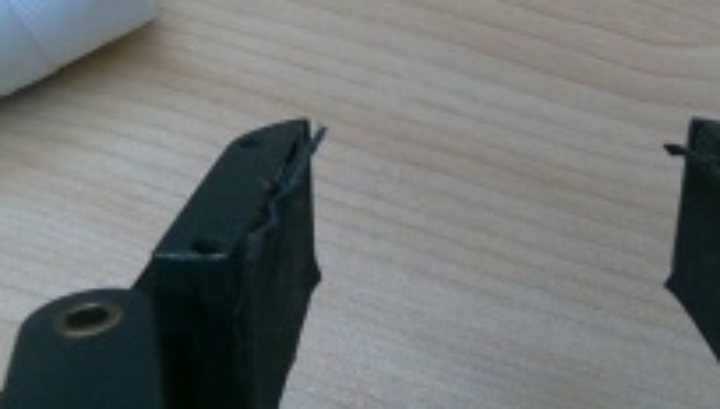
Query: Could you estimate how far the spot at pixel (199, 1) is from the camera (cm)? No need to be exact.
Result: Around 20 cm.
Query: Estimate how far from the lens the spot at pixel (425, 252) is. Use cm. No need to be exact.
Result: Around 16 cm.
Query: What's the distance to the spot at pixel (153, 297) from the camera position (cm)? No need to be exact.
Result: Around 7 cm.
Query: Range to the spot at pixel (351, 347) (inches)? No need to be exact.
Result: Around 6 in.
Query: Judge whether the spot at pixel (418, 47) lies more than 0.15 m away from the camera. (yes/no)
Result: Yes.
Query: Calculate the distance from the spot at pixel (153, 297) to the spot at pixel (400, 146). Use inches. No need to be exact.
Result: Around 4 in.
